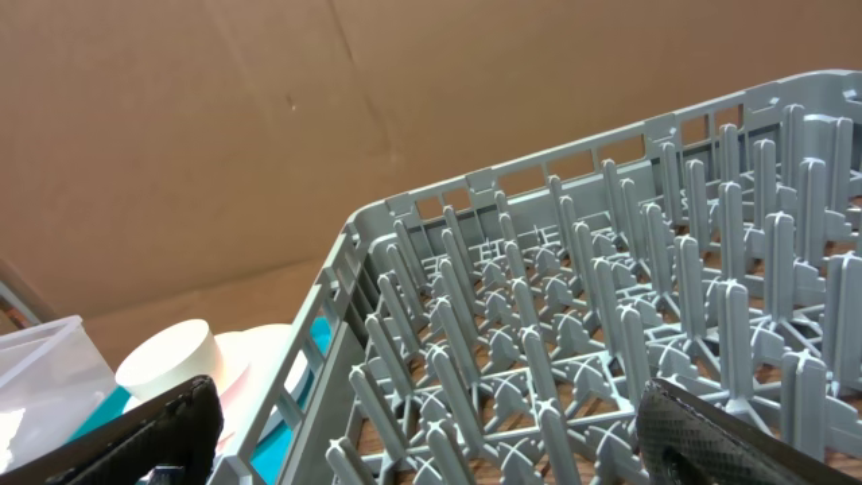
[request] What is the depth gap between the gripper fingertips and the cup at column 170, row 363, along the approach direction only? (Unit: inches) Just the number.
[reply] 8
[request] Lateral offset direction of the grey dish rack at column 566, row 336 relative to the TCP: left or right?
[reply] right
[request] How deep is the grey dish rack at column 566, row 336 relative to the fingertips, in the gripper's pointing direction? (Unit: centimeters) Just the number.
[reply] 19
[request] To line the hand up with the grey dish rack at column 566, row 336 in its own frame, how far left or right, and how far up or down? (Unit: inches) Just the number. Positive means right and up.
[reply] 4, -5
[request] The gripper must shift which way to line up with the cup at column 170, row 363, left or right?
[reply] left
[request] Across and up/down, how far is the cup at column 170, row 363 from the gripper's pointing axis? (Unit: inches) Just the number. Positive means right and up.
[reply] -8, -6
